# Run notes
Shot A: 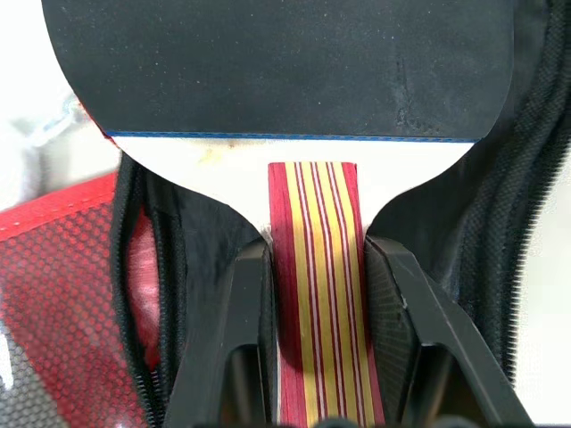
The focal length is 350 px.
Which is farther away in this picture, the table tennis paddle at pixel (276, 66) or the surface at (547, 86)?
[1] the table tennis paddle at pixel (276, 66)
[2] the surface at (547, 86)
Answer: 2
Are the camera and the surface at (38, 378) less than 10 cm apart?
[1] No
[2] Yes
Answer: 1
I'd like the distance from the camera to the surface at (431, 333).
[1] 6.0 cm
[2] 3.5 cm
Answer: 1
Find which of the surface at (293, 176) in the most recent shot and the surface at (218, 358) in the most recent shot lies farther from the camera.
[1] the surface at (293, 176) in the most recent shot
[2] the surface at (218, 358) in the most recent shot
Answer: 1
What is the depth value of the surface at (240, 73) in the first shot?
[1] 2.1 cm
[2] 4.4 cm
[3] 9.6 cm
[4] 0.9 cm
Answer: 3
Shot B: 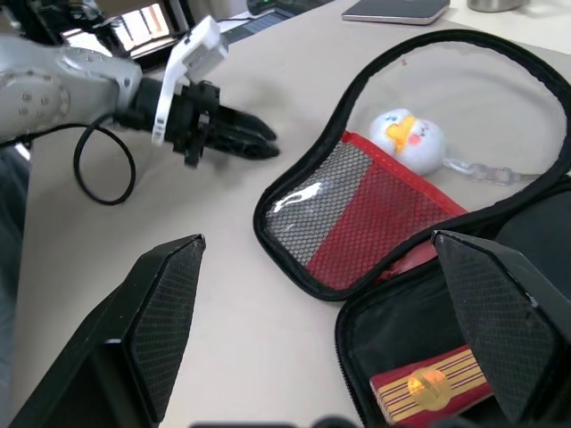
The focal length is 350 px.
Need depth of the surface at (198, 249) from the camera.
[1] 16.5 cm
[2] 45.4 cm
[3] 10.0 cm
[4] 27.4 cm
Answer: 3
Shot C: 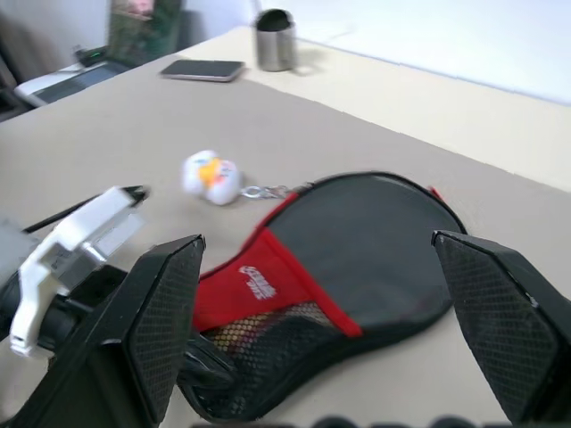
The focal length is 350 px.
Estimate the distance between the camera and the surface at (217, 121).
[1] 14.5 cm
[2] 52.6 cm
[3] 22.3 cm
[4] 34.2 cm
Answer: 2
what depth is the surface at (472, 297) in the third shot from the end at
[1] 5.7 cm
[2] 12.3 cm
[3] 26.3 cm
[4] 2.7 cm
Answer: 2
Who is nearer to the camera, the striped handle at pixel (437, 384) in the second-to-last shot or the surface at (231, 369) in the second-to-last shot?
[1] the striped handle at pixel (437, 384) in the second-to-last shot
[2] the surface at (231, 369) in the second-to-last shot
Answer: 1
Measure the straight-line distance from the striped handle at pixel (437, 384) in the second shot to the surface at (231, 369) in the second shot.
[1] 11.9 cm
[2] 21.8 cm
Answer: 1
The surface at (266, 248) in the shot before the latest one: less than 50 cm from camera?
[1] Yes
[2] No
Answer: 1
